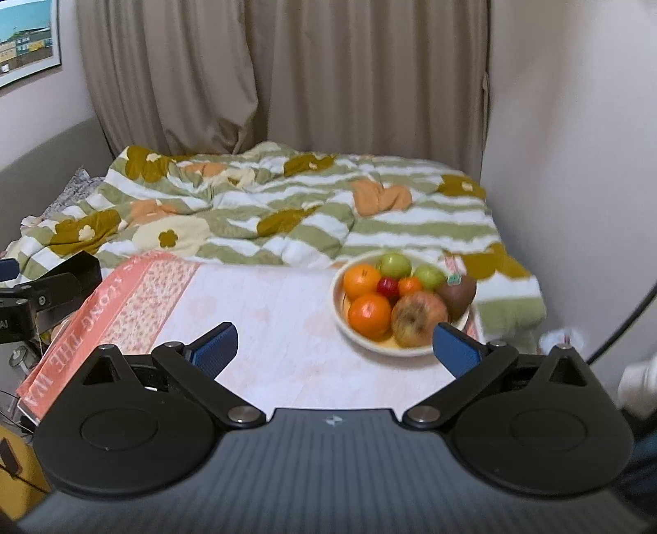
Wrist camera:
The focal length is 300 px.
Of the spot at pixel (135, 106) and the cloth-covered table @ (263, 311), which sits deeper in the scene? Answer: spot at pixel (135, 106)
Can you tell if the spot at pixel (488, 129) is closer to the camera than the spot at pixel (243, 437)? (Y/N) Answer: N.
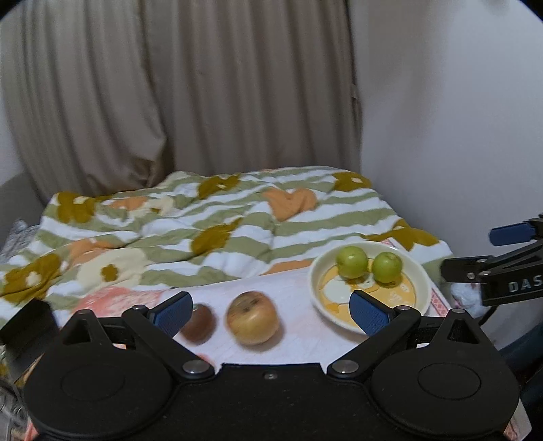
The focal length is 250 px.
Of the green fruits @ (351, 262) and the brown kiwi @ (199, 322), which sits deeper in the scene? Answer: green fruits
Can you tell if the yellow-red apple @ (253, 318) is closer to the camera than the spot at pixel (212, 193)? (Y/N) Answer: Y.
